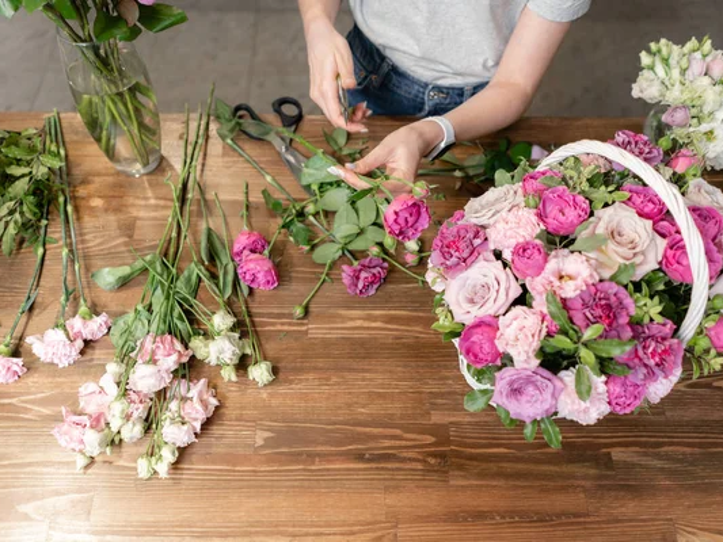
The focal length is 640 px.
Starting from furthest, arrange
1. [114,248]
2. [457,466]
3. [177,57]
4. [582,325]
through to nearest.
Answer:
1. [177,57]
2. [114,248]
3. [457,466]
4. [582,325]

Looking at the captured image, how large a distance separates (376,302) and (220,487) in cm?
35

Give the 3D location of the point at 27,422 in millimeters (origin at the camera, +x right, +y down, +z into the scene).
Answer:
(-462, 209, 890)

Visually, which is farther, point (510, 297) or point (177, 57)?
point (177, 57)

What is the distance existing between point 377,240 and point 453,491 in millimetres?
382

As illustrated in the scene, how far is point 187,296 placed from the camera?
95cm

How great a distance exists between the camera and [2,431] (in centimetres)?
88

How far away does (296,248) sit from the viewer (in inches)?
41.4

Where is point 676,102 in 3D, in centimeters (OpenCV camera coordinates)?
(48, -26, 98)

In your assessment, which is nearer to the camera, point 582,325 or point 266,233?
point 582,325

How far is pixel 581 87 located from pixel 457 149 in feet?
5.03

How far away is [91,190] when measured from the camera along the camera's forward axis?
1103 millimetres

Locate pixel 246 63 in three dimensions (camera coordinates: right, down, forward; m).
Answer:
(-0.45, -0.81, 2.50)

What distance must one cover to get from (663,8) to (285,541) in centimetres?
276

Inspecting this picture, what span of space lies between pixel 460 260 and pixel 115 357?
52 cm

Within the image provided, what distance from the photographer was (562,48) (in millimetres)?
2562

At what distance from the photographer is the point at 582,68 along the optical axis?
2509 millimetres

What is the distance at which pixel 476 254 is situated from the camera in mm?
728

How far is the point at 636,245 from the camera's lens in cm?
66

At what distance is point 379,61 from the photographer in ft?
4.42

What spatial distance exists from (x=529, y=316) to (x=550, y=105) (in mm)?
1932

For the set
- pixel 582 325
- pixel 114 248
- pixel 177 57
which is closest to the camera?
pixel 582 325

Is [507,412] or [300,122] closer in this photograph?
[507,412]
